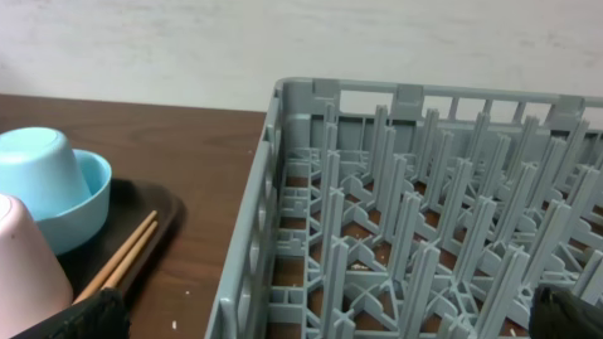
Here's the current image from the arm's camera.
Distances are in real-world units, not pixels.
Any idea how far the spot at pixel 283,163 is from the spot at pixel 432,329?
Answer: That's roughly 211 mm.
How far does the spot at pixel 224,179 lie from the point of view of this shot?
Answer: Looks like 442 mm.
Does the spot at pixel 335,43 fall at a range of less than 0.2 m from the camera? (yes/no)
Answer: No.
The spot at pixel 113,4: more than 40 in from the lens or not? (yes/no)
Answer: No.
